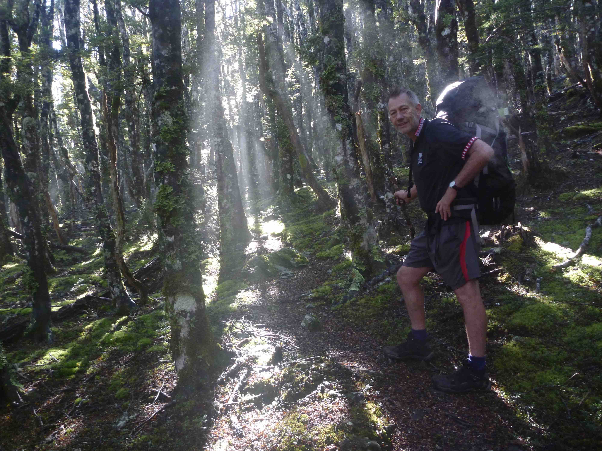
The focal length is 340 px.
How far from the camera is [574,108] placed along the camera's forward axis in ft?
54.4

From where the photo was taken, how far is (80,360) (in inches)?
217

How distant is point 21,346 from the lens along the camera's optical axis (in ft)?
20.8

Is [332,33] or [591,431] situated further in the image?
[332,33]

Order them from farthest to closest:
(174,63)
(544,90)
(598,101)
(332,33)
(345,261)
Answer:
1. (544,90)
2. (598,101)
3. (345,261)
4. (332,33)
5. (174,63)

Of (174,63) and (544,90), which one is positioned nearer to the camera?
(174,63)

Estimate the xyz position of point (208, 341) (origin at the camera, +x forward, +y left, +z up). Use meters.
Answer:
(4.14, 1.14, -1.43)

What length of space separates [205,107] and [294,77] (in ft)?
24.5

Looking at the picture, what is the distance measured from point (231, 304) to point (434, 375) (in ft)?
14.4

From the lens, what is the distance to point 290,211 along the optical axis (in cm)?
1655

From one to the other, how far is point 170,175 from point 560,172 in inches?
409

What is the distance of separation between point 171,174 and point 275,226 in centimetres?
1068

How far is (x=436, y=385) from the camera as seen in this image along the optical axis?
3.13 metres

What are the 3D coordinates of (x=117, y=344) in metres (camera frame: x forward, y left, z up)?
(5.89, 3.22, -2.09)

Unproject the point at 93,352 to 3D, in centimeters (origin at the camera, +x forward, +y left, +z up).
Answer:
(576, 356, -217)

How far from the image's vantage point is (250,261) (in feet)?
29.3

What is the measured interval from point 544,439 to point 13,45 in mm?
11748

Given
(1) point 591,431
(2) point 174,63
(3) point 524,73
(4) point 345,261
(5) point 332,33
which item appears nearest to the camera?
(1) point 591,431

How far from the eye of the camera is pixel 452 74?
6559 millimetres

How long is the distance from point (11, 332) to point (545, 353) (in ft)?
28.5

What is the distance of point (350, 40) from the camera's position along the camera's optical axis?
2167cm

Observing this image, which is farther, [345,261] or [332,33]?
[345,261]

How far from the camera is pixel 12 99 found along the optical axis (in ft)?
22.1
